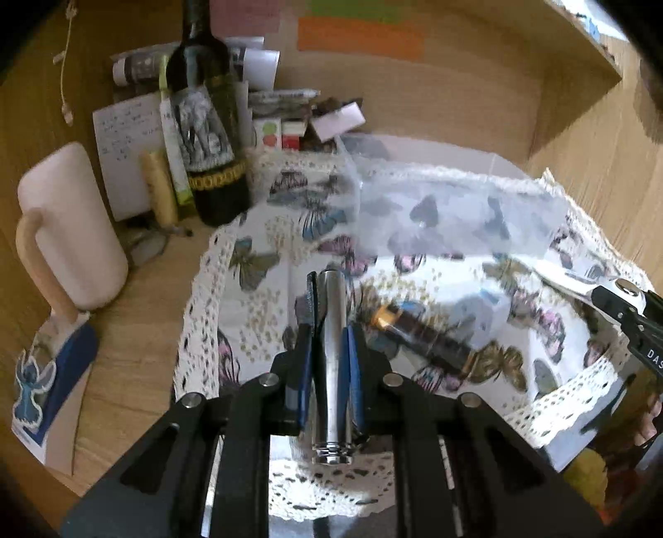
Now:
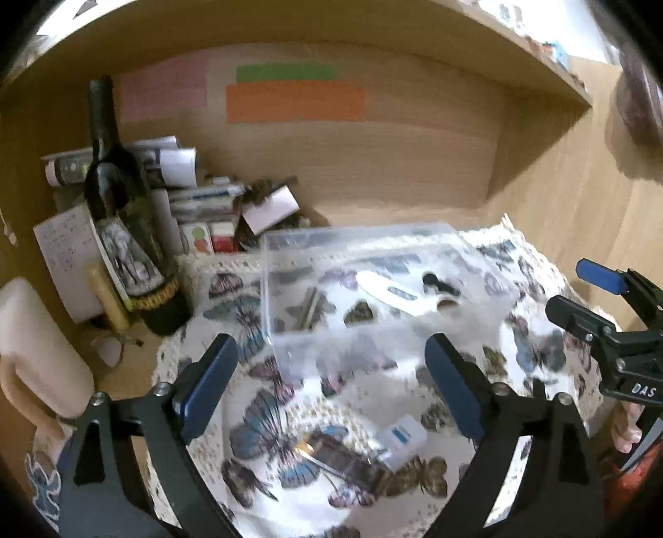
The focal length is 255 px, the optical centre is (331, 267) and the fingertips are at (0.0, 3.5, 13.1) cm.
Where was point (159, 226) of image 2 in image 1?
[236, 111]
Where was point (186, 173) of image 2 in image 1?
[266, 73]
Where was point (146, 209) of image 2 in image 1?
[231, 87]
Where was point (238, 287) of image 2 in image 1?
[303, 185]
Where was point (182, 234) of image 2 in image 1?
[253, 128]
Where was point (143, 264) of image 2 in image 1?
[217, 136]
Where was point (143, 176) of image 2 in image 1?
[231, 62]
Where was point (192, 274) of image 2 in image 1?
[255, 169]
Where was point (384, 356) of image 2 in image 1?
[452, 248]
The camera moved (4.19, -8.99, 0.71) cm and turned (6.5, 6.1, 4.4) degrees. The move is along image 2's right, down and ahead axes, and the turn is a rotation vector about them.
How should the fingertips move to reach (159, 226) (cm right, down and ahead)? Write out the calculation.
Same point in image 1: (236, 111)
Lens distortion: too large to triangulate
Estimated depth ≈ 22.3 cm
Right of the camera ≈ -18.3 cm
Down from the camera ≈ -4.3 cm
From the fingertips = (right, down, depth) − fingertips = (-18.3, -4.3, 22.3) − (0.0, 3.5, 13.1) = (-18.3, -7.8, 9.2) cm
Would the fingertips close on that exact spot? no
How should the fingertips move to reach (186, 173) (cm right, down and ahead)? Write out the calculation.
Same point in image 1: (266, 73)
Lens distortion: too large to triangulate
Estimated depth ≈ 22.8 cm
Right of the camera ≈ -15.6 cm
Down from the camera ≈ -10.1 cm
From the fingertips = (right, down, depth) − fingertips = (-15.6, -10.1, 22.8) − (0.0, 3.5, 13.1) = (-15.6, -13.6, 9.7) cm
Would the fingertips close on that exact spot? no
